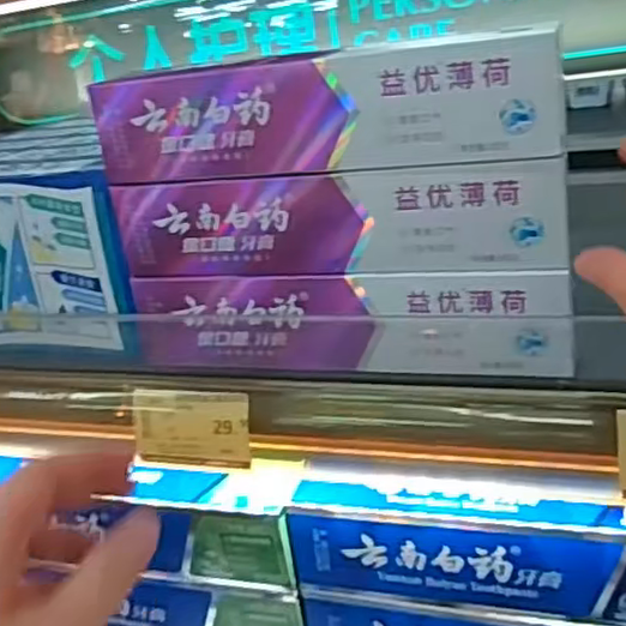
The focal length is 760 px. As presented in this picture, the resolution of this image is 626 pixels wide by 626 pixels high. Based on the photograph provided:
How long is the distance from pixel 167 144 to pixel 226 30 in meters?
0.459

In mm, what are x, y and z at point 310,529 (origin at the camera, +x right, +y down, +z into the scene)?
(-1, 114, 421)

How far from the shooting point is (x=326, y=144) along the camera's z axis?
1.061ft

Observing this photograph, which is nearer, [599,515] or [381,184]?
[381,184]

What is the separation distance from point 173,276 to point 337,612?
8.22 inches

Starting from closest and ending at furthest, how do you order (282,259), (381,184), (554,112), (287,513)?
(554,112) → (381,184) → (282,259) → (287,513)

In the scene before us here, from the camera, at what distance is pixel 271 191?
34.5 cm

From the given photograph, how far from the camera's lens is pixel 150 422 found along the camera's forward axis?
40.0cm

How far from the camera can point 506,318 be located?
329 millimetres

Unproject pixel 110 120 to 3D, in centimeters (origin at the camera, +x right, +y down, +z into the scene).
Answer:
(-9.6, -9.2, 35.6)

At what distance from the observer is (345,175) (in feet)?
1.078

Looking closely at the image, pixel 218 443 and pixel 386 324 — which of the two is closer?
pixel 386 324

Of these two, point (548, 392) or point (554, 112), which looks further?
point (548, 392)

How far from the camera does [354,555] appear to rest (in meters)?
0.416

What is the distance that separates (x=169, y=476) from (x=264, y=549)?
7.3cm

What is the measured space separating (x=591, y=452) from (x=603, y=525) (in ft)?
0.179

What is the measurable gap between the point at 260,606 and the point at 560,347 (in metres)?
0.242

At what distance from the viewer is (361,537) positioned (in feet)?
1.349

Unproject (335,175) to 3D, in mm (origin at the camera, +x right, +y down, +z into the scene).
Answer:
(10, -61, 330)

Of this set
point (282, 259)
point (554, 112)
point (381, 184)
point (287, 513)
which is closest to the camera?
point (554, 112)

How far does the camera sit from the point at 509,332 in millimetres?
331

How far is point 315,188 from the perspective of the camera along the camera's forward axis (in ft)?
1.105

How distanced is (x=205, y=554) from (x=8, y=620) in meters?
0.186
